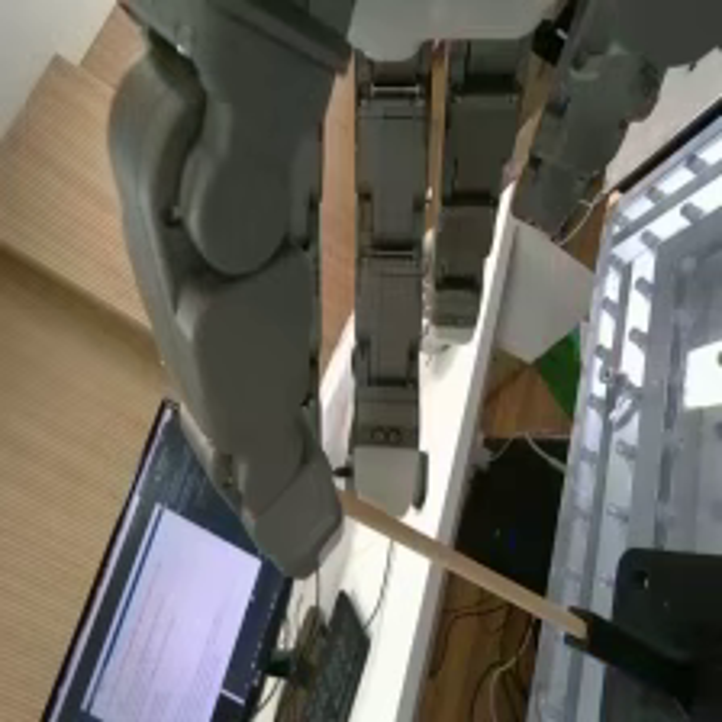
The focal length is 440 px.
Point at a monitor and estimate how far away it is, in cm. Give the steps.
Position in the image: (169, 614)
Edges: (104, 560), (279, 627)
Apparent span = √((279 - 104)² + (627 - 560)²) = 187 px
True span ≈ 32.5 cm
Distance = focal length × true span / apparent span = 440 × 32.5 / 187 = 76.5 cm
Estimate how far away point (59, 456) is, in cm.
223.8
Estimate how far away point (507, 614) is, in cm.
139.6
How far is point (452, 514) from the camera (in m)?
0.533
